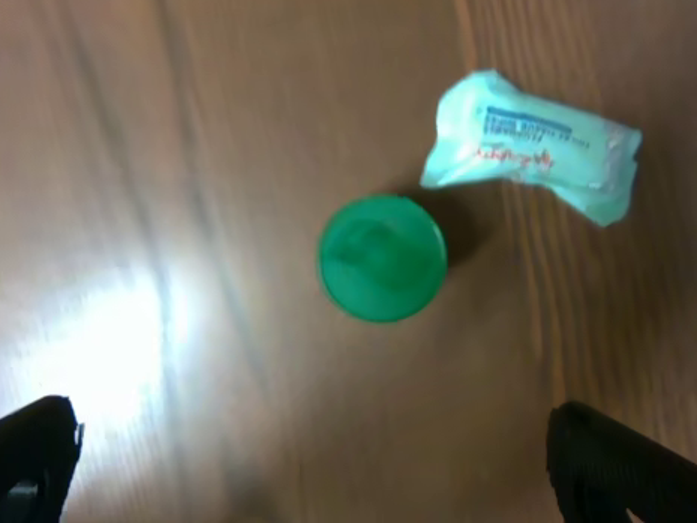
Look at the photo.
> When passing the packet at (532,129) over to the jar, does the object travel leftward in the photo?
Yes.
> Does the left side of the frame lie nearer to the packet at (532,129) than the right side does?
No.
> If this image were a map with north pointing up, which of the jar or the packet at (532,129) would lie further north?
The packet.
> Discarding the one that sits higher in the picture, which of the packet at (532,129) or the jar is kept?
The jar.
